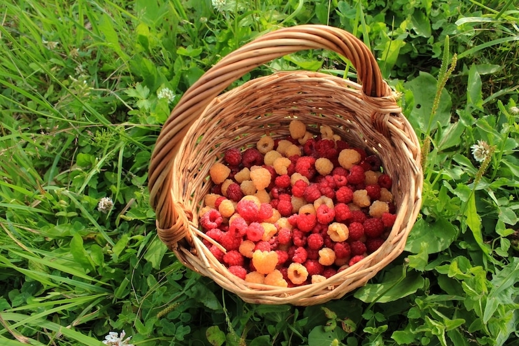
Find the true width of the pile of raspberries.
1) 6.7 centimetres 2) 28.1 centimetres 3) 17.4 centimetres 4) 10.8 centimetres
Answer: 3
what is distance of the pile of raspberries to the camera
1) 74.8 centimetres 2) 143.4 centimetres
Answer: 1
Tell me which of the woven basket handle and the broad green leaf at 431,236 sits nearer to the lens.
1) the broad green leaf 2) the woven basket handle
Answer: 2
